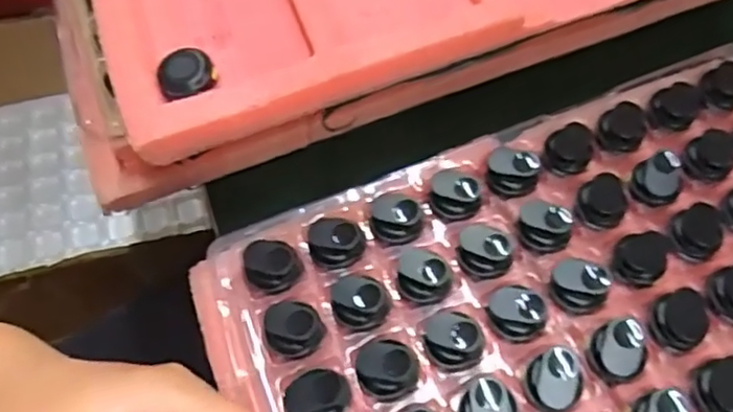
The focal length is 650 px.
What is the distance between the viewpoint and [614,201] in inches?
14.09

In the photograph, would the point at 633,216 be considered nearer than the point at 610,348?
No

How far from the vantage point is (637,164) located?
36.9cm

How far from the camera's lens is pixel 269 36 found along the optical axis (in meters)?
0.359

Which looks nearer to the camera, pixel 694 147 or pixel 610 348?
pixel 610 348

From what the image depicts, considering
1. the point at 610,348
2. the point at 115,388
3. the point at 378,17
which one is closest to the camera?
the point at 115,388

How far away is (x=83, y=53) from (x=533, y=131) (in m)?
0.270

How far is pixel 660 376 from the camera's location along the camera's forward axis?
0.314 metres

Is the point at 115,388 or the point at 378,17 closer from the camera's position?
the point at 115,388

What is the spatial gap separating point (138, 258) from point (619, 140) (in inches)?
19.80

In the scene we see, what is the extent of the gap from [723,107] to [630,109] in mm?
61

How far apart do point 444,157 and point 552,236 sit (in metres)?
0.077

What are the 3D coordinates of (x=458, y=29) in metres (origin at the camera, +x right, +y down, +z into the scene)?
(0.050, -0.094, 0.339)

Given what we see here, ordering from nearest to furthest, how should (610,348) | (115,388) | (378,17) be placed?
(115,388), (610,348), (378,17)

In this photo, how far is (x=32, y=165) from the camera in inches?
36.30

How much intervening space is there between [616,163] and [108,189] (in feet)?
0.979

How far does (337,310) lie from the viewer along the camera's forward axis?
13.43 inches

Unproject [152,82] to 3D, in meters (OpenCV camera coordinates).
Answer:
(-0.110, -0.065, 0.342)

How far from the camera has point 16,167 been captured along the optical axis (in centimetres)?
91.9

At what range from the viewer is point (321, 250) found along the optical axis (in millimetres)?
357

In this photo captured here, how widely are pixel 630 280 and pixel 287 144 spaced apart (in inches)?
8.68

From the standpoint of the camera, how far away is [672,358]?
0.317 m

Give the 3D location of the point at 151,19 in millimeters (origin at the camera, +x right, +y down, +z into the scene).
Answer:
(-121, -107, 375)
